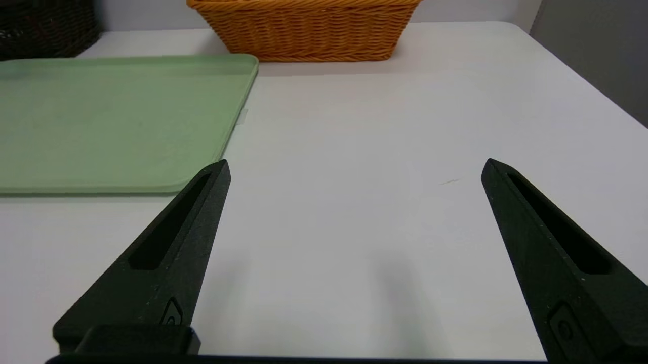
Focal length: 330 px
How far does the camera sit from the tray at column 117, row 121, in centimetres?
Depth: 34.7 centimetres.
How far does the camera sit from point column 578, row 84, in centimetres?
Depth: 37.9 centimetres.
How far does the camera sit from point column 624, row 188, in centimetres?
Depth: 25.1 centimetres.
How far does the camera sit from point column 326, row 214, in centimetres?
Depth: 24.3 centimetres.
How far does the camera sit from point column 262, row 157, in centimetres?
Depth: 29.5 centimetres.
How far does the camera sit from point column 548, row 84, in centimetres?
Depth: 37.9 centimetres.
